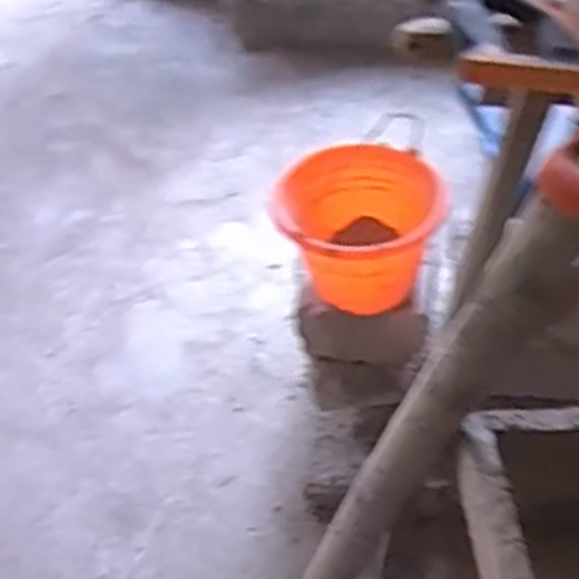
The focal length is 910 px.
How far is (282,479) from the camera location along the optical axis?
1595 mm

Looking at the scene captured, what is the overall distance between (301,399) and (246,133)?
83.0 cm

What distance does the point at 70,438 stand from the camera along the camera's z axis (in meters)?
1.716

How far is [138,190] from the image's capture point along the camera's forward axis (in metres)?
2.154

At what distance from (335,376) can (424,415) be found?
32.9cm

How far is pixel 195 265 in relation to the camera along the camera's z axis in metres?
1.998

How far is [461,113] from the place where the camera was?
88.02 inches

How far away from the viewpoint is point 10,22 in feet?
8.515

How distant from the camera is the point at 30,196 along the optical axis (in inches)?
84.80

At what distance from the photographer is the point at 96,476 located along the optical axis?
166.3 cm

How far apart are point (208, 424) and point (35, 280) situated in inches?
20.24

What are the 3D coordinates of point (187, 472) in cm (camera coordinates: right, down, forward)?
(-18.3, 33.5, 165.1)

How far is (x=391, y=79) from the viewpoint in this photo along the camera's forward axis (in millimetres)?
2313

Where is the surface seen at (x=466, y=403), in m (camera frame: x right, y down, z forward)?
(0.208, 0.133, 1.043)

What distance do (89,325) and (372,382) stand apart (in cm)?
72.2

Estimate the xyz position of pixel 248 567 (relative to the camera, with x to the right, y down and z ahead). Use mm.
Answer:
(-72, 472, 1511)

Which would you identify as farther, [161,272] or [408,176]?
[161,272]

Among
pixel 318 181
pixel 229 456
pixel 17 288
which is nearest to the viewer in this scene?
pixel 318 181

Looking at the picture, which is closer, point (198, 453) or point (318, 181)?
point (318, 181)

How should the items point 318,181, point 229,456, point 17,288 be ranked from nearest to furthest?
point 318,181 → point 229,456 → point 17,288

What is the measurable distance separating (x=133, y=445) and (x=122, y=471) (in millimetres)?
58

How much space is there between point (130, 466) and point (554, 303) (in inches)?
37.91

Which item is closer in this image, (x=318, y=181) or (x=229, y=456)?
(x=318, y=181)
